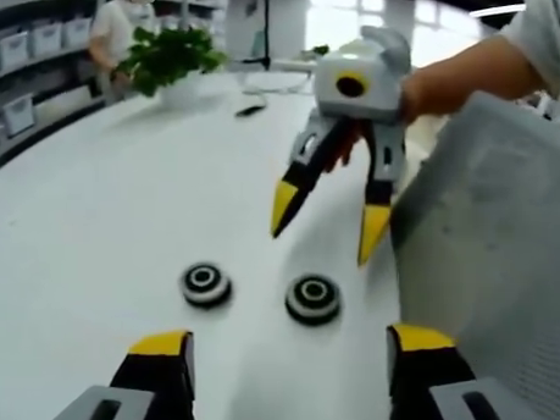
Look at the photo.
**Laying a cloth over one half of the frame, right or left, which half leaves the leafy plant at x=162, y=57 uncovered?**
Right

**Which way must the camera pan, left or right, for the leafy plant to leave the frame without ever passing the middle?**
Right

